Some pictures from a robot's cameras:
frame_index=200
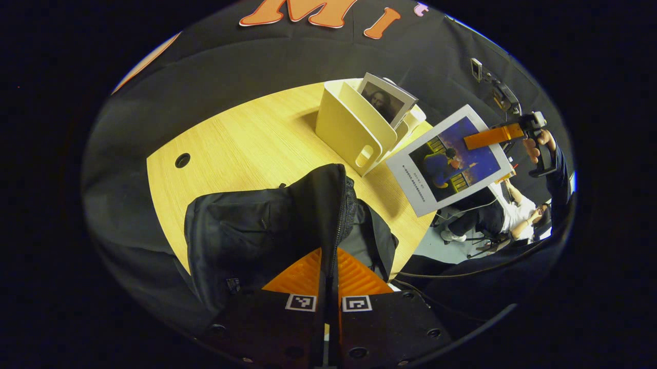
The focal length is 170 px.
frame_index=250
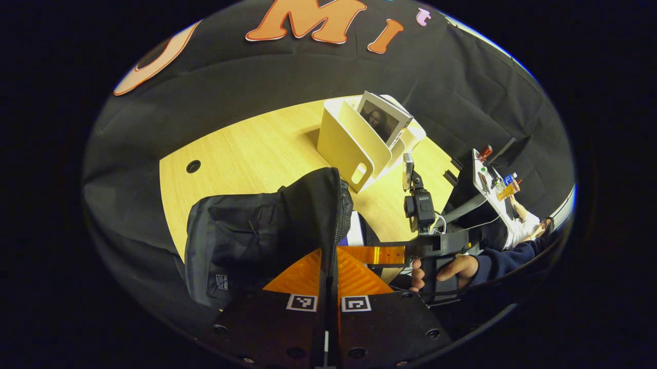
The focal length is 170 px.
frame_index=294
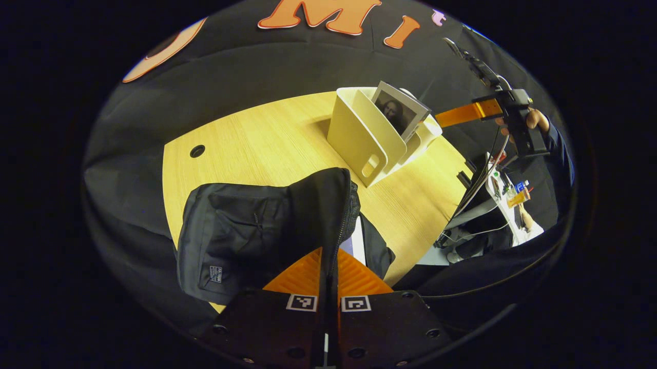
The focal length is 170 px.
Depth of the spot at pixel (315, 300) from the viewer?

6.5 centimetres

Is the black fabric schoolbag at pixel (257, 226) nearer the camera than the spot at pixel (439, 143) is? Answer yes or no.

Yes

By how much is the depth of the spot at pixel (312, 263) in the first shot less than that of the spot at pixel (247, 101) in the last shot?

38.1 centimetres

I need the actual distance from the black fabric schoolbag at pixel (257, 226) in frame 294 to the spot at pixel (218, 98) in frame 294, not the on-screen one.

51.6 centimetres

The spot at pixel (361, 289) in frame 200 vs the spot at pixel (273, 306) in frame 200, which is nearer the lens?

The spot at pixel (273, 306) in frame 200

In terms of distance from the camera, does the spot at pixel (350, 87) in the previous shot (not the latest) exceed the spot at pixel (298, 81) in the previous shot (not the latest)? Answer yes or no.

Yes

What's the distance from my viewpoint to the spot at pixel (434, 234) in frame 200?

132.5 centimetres

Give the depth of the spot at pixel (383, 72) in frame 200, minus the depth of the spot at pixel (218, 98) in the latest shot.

31.8 centimetres

